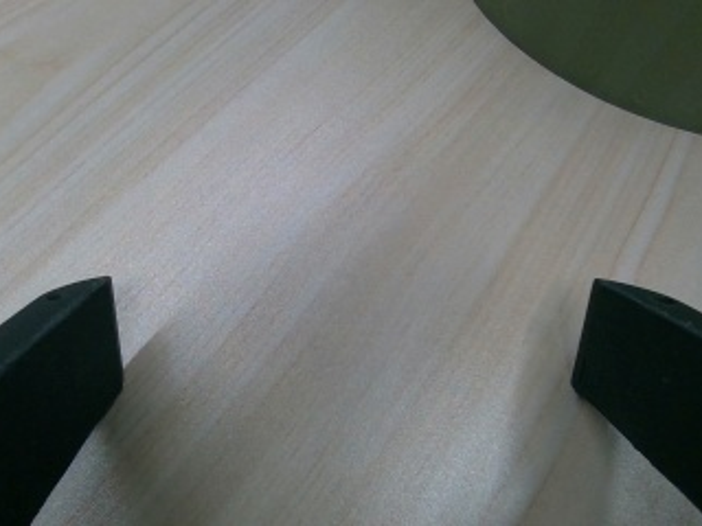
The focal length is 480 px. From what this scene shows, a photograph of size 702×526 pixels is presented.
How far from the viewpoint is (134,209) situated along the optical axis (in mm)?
116

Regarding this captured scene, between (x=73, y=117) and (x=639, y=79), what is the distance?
0.155m

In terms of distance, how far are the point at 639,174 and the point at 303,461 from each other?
0.113 meters

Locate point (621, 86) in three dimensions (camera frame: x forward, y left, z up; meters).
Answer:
(0.138, -0.074, 0.048)

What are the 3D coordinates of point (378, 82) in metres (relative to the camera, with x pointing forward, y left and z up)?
(0.142, -0.008, 0.053)

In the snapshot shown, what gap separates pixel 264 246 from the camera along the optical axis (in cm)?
11.5

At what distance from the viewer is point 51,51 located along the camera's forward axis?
5.44 inches

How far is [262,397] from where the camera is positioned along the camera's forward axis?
0.099 m

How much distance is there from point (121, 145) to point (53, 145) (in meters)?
0.019

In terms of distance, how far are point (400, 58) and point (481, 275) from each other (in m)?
0.074

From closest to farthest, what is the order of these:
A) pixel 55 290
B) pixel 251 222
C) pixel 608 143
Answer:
pixel 55 290, pixel 251 222, pixel 608 143

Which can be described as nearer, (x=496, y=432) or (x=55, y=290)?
(x=55, y=290)

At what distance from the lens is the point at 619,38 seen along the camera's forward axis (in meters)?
0.127

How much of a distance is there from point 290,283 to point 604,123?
100mm

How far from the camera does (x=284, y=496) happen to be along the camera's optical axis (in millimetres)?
91

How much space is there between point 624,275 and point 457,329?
0.044m

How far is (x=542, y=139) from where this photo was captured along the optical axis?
0.448 ft

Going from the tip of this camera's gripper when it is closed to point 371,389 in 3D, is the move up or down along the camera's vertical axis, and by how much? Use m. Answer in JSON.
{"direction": "down", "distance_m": 0.019}

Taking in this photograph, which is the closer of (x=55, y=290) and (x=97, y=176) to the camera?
(x=55, y=290)

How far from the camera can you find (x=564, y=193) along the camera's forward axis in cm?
12.9

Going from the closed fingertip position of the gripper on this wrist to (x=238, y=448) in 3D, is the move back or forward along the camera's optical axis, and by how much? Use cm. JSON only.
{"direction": "back", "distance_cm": 2.0}

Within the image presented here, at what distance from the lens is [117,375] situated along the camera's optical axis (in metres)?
0.084

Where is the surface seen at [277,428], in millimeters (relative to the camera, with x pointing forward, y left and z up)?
(96, 15, -34)

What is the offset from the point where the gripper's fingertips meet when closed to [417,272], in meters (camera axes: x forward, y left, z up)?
(0.001, -0.017, 0.005)

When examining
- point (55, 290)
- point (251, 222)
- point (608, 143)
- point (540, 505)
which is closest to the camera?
point (55, 290)

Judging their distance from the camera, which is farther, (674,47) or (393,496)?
(674,47)

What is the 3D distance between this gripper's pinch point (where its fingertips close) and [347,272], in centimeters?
0.5
